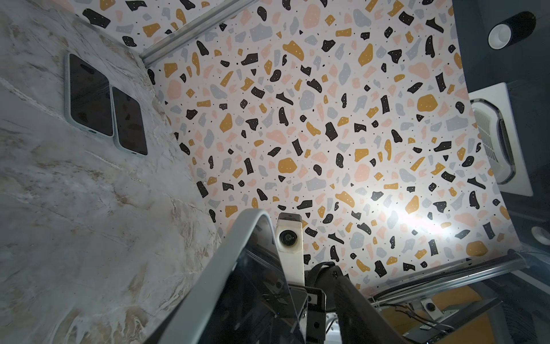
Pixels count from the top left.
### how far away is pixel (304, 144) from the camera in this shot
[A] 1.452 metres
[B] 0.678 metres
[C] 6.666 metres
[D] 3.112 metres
[B] 0.678 metres

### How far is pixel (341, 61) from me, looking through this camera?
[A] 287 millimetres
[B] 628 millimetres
[B] 628 millimetres

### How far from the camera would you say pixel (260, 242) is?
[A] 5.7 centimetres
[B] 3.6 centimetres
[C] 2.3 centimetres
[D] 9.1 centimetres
[D] 9.1 centimetres

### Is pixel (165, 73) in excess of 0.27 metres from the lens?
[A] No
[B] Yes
[B] Yes

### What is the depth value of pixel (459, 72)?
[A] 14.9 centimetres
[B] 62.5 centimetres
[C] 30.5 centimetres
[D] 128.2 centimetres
[B] 62.5 centimetres

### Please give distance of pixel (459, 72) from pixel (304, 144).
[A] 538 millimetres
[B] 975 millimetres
[A] 538 millimetres

